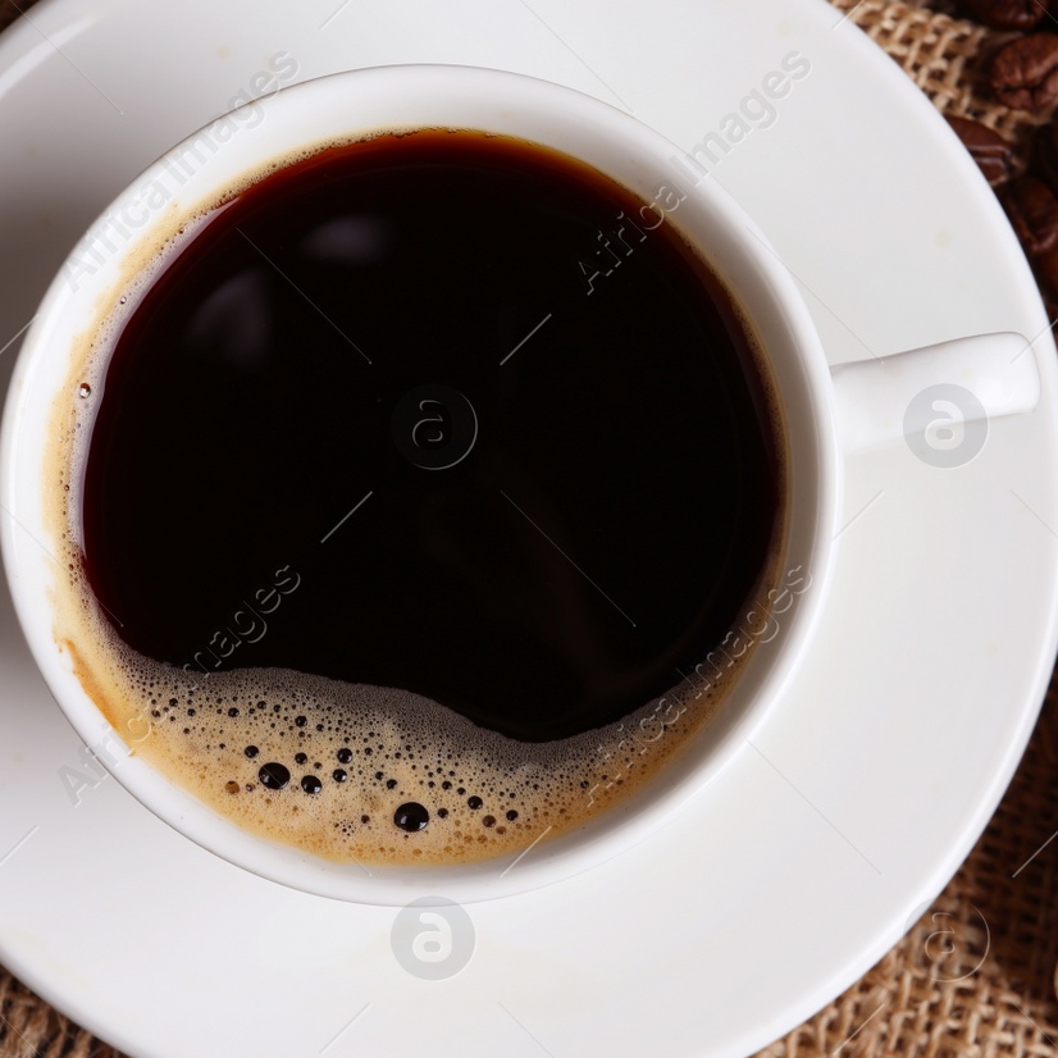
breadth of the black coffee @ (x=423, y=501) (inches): 3.3
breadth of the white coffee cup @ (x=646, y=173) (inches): 3.5
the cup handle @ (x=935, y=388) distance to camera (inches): 8.2
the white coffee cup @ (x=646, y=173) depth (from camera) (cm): 21.9
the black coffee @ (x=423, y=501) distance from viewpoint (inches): 9.2
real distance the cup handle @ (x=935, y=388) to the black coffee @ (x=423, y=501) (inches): 2.5
